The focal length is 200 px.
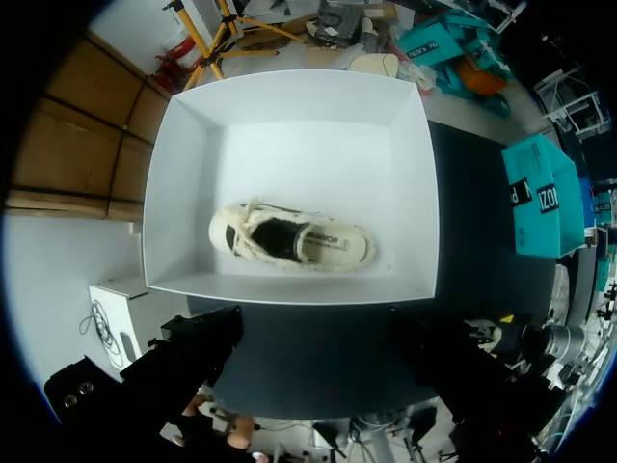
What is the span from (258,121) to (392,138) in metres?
0.256

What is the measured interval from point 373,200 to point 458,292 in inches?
10.74

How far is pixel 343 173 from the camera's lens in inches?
13.51

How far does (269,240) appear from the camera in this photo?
27.4 cm

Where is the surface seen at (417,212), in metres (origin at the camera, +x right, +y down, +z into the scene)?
(0.140, -0.034, 0.251)

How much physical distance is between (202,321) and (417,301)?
378 mm

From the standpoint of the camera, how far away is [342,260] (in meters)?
0.314

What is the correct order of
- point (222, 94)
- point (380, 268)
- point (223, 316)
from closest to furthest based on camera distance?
1. point (223, 316)
2. point (222, 94)
3. point (380, 268)

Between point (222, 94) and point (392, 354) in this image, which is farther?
point (392, 354)

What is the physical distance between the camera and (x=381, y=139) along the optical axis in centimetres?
34.4

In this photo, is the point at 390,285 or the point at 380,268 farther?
the point at 380,268

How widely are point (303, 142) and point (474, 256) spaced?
428 mm

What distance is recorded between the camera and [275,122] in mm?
345

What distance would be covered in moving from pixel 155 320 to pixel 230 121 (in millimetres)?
1539

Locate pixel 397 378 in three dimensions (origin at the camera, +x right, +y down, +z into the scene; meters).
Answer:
(0.184, 0.312, 0.345)

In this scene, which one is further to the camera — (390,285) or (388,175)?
(388,175)

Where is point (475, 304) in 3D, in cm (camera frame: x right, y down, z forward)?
(37.2, 15.4, 34.3)

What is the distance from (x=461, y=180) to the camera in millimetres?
344

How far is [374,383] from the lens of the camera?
0.345 meters

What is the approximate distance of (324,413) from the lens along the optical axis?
0.346m

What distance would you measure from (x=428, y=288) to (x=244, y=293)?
0.226 m

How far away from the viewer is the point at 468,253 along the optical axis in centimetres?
34.4

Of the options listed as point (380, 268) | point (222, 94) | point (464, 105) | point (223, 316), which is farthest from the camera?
point (464, 105)
